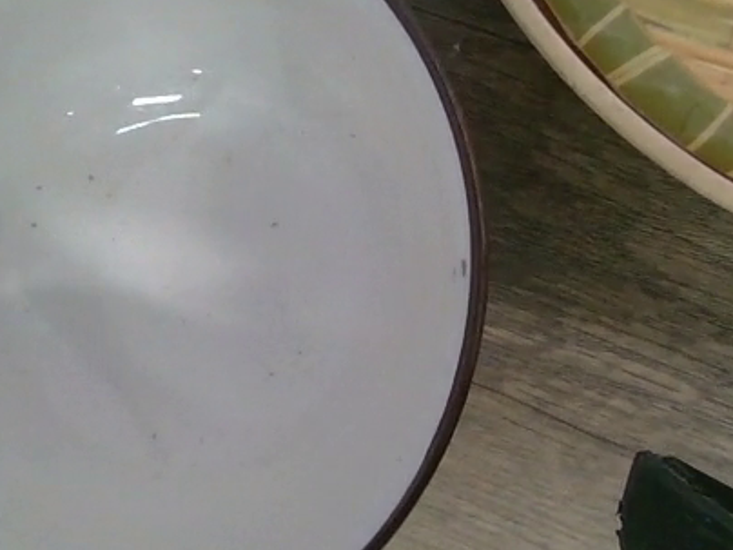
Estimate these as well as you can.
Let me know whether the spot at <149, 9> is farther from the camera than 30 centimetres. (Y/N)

N

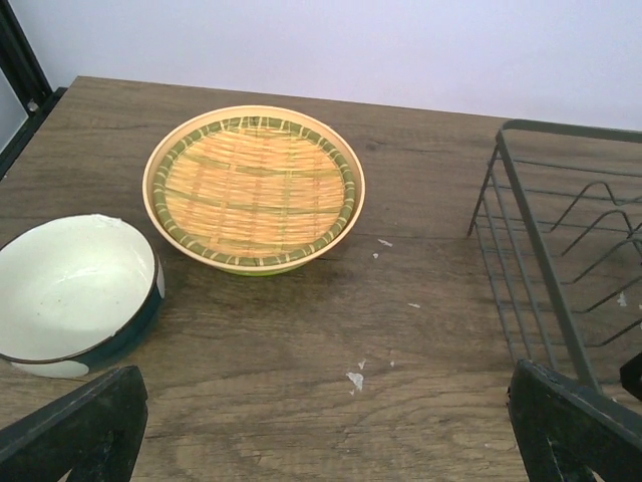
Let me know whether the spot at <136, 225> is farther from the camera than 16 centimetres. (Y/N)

Y

